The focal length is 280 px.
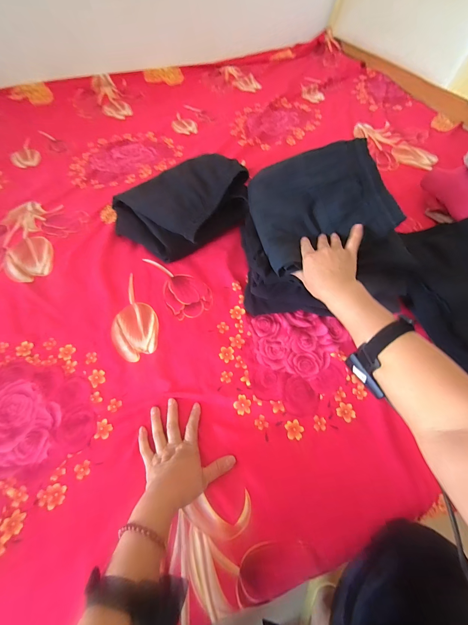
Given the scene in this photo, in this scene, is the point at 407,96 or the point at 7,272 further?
the point at 407,96

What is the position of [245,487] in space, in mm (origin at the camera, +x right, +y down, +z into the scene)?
(17, 254, 400)

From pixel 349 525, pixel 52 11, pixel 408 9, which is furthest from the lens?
pixel 52 11

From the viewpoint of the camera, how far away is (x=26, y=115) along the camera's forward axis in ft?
3.587

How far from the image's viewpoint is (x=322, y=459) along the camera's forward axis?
42.5cm

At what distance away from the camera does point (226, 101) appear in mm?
1155

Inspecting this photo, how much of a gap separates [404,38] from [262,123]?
602 millimetres

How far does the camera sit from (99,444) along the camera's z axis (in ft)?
1.454

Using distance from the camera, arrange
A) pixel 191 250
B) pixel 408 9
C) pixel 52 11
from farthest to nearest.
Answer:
1. pixel 52 11
2. pixel 408 9
3. pixel 191 250

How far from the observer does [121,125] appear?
1.083 m

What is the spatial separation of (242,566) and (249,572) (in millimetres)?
10

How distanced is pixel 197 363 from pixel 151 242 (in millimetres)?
320

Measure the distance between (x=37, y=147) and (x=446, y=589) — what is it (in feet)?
4.871

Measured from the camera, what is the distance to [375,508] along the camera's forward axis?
1.264 ft

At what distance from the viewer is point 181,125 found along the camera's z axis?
106.3 cm

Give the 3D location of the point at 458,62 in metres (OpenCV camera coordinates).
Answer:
(0.726, -0.807, 0.892)

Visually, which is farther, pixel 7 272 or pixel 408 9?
pixel 408 9

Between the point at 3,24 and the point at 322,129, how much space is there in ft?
4.193

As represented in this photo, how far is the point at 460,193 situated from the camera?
2.114 feet

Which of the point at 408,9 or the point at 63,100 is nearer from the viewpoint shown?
the point at 408,9

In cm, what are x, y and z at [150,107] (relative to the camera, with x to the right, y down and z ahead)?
(-35.0, -85.2, 115.0)

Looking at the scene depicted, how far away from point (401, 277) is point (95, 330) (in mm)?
600

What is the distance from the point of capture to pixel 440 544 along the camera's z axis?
320 millimetres
